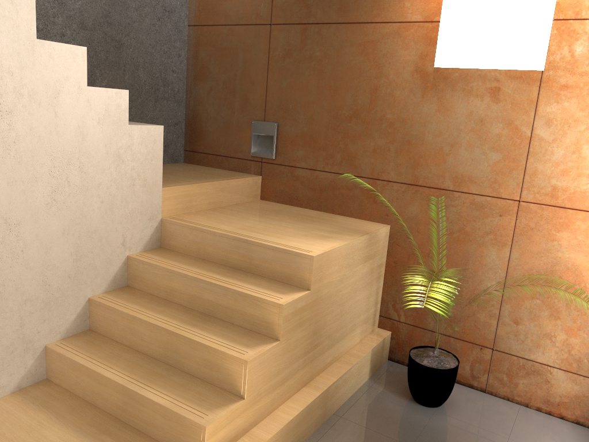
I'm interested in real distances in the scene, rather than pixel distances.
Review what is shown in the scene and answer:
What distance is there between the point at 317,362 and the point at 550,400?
4.62ft

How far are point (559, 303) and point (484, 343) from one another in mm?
503

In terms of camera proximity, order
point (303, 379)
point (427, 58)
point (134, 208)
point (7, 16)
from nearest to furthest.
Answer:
point (7, 16) → point (303, 379) → point (134, 208) → point (427, 58)

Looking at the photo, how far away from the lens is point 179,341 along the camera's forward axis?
2.37 meters

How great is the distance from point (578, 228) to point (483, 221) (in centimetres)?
49

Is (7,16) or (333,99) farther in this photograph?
(333,99)

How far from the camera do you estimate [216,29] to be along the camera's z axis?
3856mm

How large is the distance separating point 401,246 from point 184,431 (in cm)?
183

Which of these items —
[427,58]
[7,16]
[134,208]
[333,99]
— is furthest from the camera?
[333,99]

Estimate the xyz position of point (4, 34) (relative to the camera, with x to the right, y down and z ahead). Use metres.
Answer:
(-1.19, -0.77, 2.09)

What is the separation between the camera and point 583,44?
2.63 meters

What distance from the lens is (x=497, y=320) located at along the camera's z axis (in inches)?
120

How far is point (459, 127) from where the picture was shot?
3.02 m

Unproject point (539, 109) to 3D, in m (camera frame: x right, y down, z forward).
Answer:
(1.33, -0.61, 2.78)

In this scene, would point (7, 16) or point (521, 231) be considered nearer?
point (7, 16)

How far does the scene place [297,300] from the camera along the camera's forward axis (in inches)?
96.0

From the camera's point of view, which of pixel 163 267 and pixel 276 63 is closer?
pixel 163 267

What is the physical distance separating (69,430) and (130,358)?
0.40 m

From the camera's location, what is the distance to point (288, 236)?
283 cm

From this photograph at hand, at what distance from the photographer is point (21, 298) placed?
2.37m

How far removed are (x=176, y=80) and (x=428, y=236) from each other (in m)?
2.28

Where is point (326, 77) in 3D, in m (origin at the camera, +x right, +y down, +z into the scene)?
(0.21, -0.96, 3.43)

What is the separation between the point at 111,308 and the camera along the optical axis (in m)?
2.60
